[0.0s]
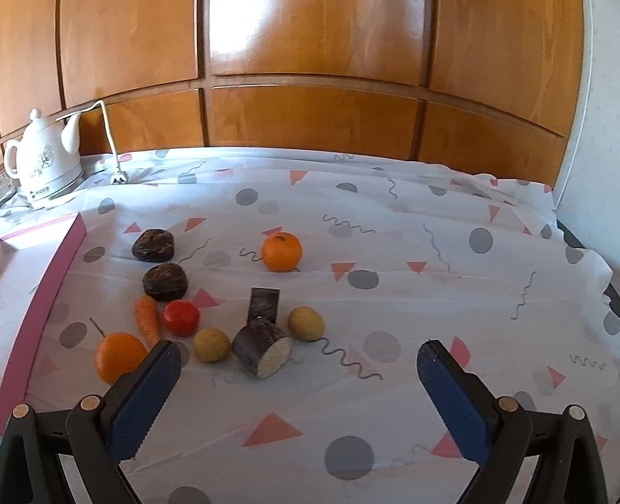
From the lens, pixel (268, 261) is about 26.5 centimetres away.
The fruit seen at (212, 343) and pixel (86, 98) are 60.2 centimetres apart.
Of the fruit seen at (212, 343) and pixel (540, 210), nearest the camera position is the fruit seen at (212, 343).
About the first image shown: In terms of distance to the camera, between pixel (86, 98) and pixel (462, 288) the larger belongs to pixel (86, 98).
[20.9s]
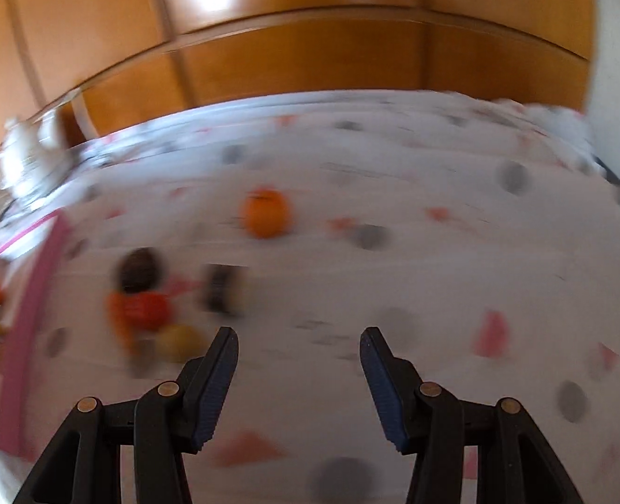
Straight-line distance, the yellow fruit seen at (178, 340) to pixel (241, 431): 6.2 centimetres.
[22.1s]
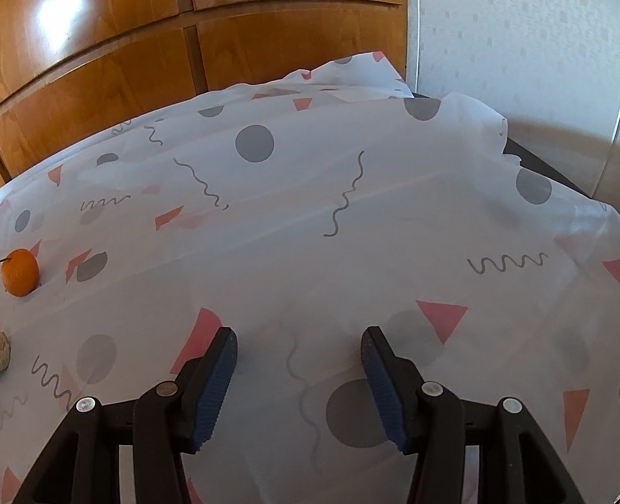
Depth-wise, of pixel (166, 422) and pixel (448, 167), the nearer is pixel (166, 422).
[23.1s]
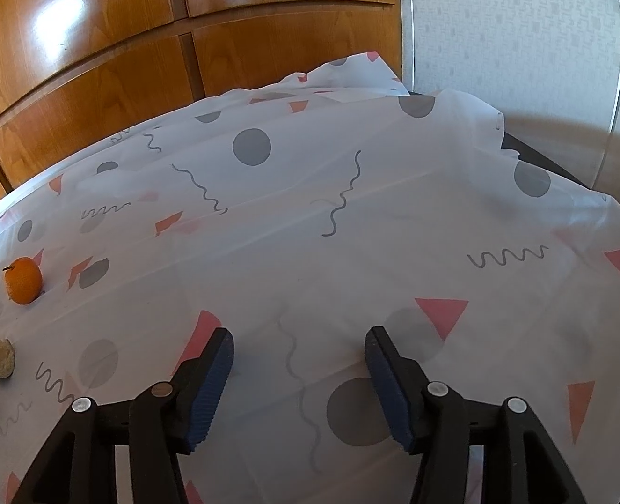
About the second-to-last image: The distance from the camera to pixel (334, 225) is 17.4 centimetres.
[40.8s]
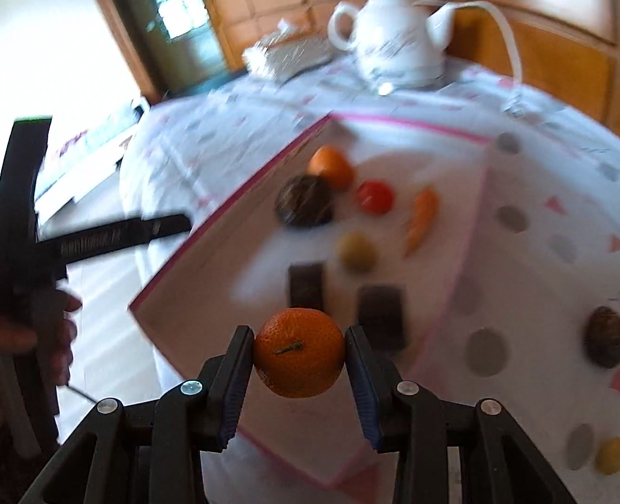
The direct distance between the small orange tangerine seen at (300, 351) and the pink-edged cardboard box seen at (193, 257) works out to 15.2 centimetres.
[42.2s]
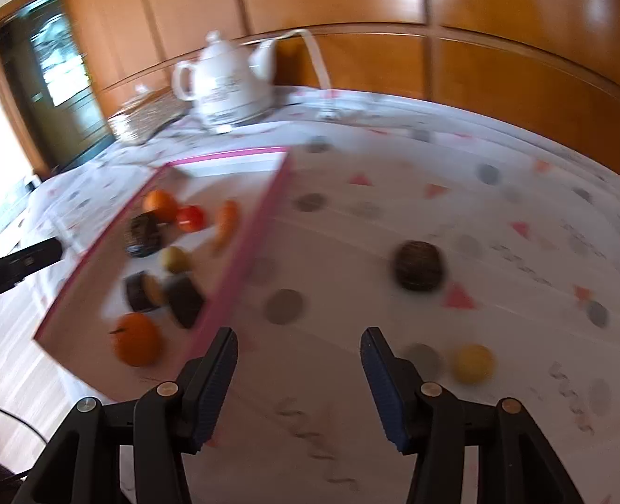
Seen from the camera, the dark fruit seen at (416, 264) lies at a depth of 19.1 centimetres.
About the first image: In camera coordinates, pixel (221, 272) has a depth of 26.9 centimetres.
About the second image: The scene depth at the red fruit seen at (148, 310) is 16.2 centimetres.
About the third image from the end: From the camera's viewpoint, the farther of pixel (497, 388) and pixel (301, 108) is pixel (301, 108).
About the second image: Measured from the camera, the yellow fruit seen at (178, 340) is 14.6 centimetres away.
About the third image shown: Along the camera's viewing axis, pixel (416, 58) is 42.8 centimetres out.
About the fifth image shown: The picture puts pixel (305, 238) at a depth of 22.3 centimetres.
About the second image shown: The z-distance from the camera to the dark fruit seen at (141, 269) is 18.8 centimetres.
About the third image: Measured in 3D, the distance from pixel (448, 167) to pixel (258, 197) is 14.8 centimetres.
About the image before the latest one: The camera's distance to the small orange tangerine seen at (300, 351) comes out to 10.1 centimetres.
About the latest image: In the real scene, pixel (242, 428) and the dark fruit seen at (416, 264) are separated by 15.5 centimetres, point to point.
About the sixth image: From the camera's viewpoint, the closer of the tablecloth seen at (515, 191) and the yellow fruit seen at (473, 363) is the yellow fruit.
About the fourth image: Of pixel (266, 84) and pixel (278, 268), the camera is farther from pixel (266, 84).
